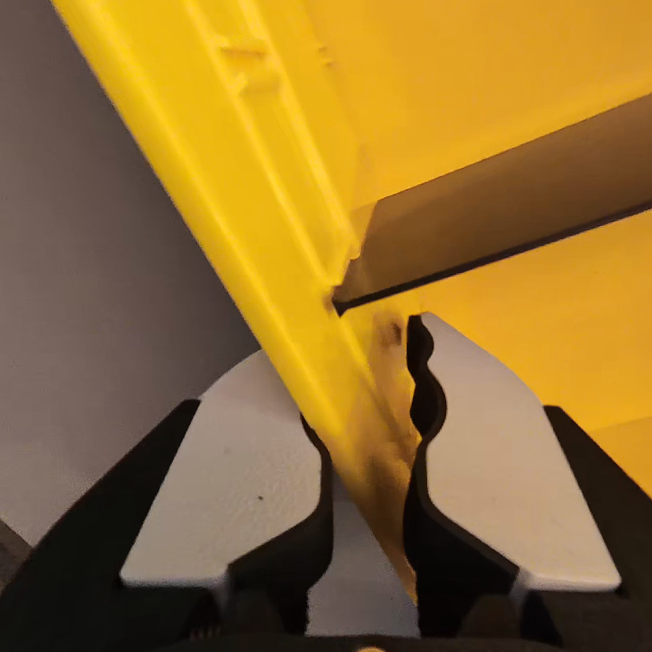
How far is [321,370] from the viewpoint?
0.091 metres

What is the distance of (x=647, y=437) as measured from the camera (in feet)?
0.602

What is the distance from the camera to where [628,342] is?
17.2 centimetres

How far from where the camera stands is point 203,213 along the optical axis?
2.85 inches

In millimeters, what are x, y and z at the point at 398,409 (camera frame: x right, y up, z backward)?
(22, -25, -130)

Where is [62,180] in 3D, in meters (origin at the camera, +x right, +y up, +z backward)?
(-0.093, 0.051, -0.183)

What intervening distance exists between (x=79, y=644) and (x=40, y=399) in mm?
213

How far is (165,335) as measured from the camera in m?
0.210

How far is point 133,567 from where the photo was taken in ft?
0.213

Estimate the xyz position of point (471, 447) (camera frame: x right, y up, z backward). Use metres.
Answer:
(0.027, -0.022, -0.080)

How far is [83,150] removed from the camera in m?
0.177

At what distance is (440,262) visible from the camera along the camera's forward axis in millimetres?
99

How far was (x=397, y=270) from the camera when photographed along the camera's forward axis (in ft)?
0.337
